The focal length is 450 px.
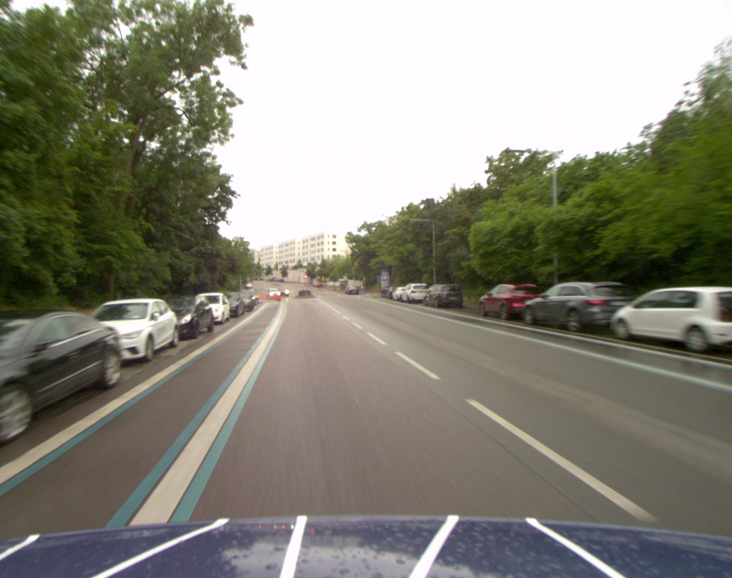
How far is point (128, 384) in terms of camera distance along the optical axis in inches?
306

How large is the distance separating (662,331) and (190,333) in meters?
13.0

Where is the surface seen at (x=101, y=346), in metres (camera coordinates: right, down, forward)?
(-4.27, 0.93, 6.66)

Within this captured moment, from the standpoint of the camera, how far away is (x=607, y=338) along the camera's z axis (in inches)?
594

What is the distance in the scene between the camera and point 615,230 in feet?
61.6

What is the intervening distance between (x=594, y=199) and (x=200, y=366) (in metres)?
17.7

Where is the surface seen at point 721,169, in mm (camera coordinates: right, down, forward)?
(10405, -3575, 15101)

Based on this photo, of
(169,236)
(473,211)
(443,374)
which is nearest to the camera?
(443,374)

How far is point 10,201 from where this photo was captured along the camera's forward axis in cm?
1247

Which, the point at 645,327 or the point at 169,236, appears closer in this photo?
the point at 645,327

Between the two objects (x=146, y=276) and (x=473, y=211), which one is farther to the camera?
(x=473, y=211)

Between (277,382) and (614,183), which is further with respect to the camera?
(614,183)

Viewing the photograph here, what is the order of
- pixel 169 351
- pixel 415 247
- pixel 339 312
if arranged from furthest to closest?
pixel 415 247
pixel 339 312
pixel 169 351

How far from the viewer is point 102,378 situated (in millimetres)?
6615

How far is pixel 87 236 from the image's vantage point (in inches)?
828

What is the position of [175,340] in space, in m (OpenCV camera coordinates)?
(-5.48, 1.46, 12.11)

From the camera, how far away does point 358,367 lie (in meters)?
9.24

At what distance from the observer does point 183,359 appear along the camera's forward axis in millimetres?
10548

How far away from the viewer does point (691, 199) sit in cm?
1474

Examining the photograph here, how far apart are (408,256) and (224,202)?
24.6m

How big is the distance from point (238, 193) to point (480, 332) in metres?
34.9

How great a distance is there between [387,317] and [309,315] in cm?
458

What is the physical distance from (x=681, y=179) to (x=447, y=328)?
921 cm
